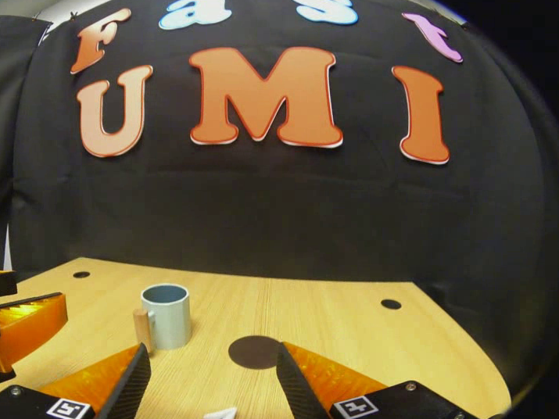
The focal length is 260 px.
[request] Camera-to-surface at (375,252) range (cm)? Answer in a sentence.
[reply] Relative to the camera, the surface at (375,252) sits at a depth of 63.8 centimetres.
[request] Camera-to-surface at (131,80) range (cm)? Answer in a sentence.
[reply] Relative to the camera, the surface at (131,80) sits at a depth of 54.7 centimetres.
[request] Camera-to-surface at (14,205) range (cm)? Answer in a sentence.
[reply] Relative to the camera, the surface at (14,205) sits at a depth of 52.5 centimetres.
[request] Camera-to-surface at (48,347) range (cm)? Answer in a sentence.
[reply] Relative to the camera, the surface at (48,347) sits at a depth of 20.8 centimetres.
